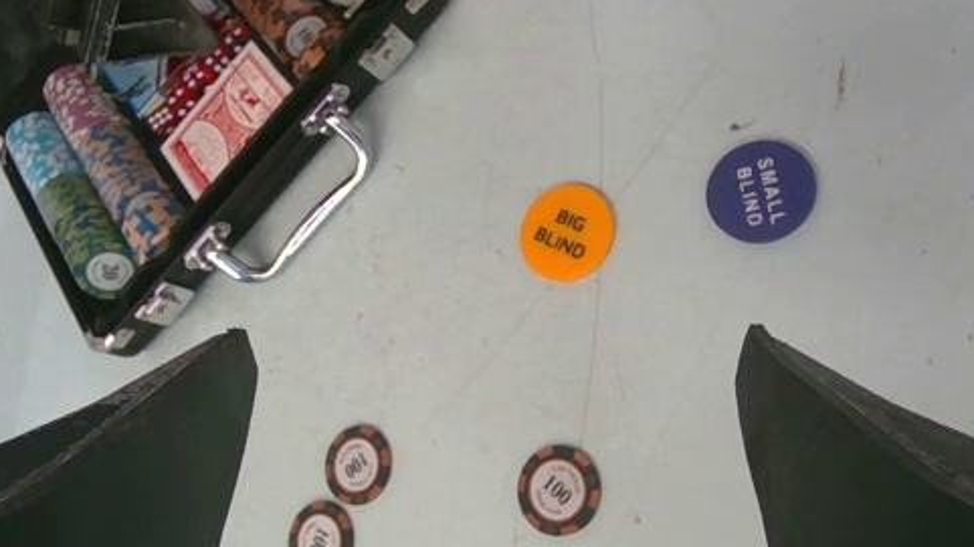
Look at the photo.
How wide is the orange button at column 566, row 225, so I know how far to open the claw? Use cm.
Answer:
The orange button at column 566, row 225 has a width of 4.7 centimetres.
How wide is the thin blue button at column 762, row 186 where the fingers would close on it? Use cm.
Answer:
The width of the thin blue button at column 762, row 186 is 4.7 centimetres.
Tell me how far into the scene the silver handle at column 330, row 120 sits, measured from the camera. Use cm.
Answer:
Along the camera's viewing axis, the silver handle at column 330, row 120 is 47.9 centimetres out.
